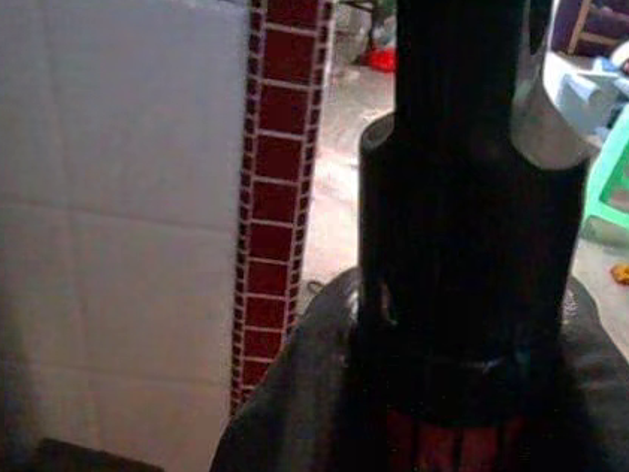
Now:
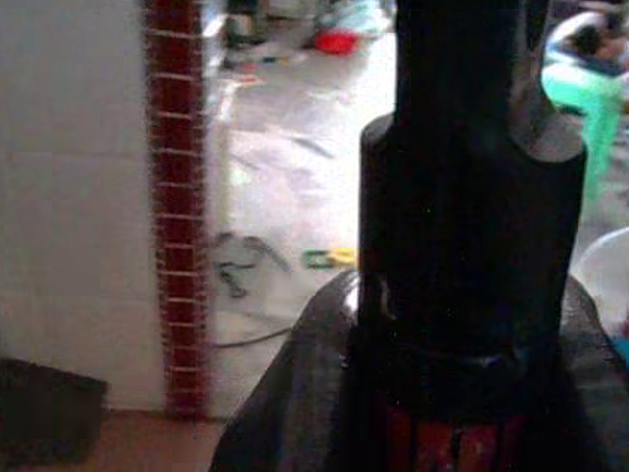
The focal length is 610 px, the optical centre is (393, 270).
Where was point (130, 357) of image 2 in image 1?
[192, 444]
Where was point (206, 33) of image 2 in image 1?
[325, 83]
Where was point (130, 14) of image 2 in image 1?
[238, 57]
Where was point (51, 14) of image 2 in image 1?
[136, 56]
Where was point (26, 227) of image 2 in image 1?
[83, 300]
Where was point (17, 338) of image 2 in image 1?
[63, 418]
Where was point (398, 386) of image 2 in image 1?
on the gripper
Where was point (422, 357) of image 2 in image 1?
on the gripper
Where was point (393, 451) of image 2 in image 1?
on the gripper
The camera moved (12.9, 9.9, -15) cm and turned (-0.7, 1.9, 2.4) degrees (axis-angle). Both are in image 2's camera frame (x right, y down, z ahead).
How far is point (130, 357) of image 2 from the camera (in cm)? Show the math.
Same point in image 1: (192, 444)
Lens distortion: small
Corrected for the turn = (192, 444) rotated by (0.7, -1.9, -2.4) degrees = (177, 447)
Shift in y = 447 - 357 = 90 px
Pixels from centre = 447 - 270 = 177 px
Depth = (focal length * move down - pixels from centre * move ahead) / shift = (610 * 9.9 - 177 * (-15)) / 90 = (6039 - (-2655)) / 90 = 8694 / 90 = 96.6 cm
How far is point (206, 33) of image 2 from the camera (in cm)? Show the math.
Same point in image 1: (325, 83)
Lens distortion: small
Corrected for the turn = (325, 83) rotated by (0.7, -1.9, -2.4) degrees = (296, 77)
Shift in x = 296 - 206 = 90 px
Pixels from centre = 296 - 393 = -97 px
Depth = (focal length * move right - pixels from centre * move ahead) / shift = (610 * 12.9 - (-97) * (-15)) / 90 = (7869 - 1455) / 90 = 6414 / 90 = 71.3 cm
